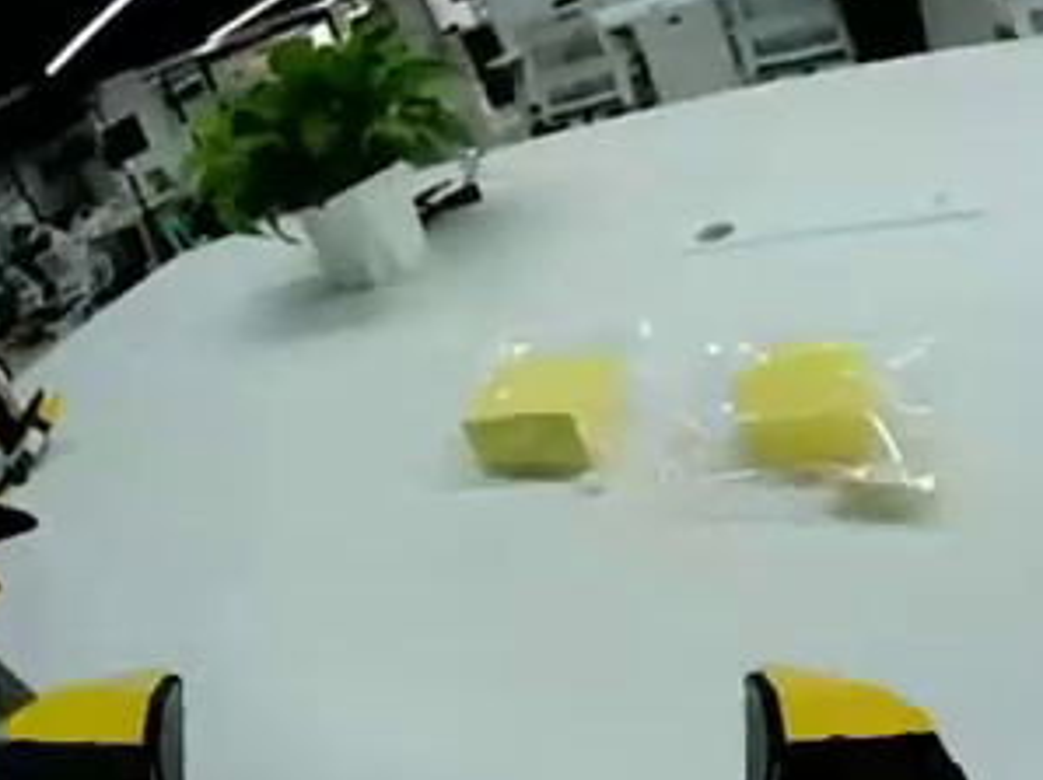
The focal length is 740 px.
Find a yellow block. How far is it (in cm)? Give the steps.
Pixel: (547, 407)
Endpoints: (467, 414), (621, 414)
Span in pixels = 621 - 467 = 154 px
Physical span ≈ 9.7 cm
Depth = focal length * physical span / span in pixels = 740 * 9.7 / 154 = 46.6 cm
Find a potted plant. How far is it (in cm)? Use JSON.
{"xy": [313, 145], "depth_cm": 76.6}
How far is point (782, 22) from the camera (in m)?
2.74
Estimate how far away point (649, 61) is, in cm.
303.2
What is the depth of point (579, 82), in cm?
338.9
